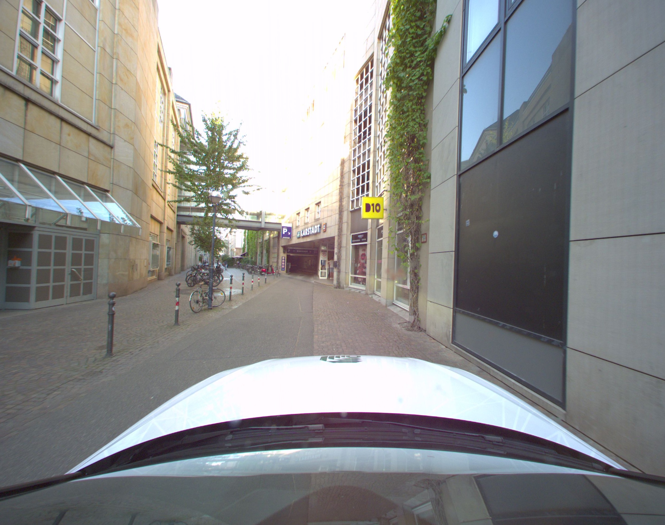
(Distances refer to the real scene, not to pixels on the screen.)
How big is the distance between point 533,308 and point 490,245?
3.45ft

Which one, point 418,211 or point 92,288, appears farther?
point 92,288

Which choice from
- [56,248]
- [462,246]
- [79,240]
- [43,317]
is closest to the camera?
[462,246]

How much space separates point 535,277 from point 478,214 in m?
1.37

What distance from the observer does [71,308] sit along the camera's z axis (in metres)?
7.41

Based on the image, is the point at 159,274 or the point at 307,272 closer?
the point at 159,274

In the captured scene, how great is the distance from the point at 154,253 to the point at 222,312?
1128cm

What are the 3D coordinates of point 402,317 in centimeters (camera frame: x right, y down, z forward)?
(191, 163, 730)

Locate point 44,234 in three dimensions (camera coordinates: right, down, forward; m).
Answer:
(-8.39, -0.74, 7.13)

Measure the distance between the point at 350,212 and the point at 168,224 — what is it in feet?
48.2

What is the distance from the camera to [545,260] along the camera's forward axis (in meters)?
2.69

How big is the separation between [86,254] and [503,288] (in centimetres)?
1200

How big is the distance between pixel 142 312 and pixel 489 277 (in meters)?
8.68

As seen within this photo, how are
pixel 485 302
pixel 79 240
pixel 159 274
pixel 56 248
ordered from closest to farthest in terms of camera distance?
pixel 485 302 → pixel 56 248 → pixel 79 240 → pixel 159 274

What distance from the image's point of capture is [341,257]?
15.2 meters

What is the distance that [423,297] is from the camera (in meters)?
5.79

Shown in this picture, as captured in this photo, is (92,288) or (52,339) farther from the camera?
(92,288)

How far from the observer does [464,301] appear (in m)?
4.12

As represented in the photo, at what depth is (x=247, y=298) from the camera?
11.2 metres

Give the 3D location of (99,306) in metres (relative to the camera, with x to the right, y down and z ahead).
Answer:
(-7.33, 1.40, 7.68)

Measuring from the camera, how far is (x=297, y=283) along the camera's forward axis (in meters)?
17.9

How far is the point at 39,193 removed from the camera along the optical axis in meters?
6.85

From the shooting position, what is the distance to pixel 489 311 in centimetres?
357
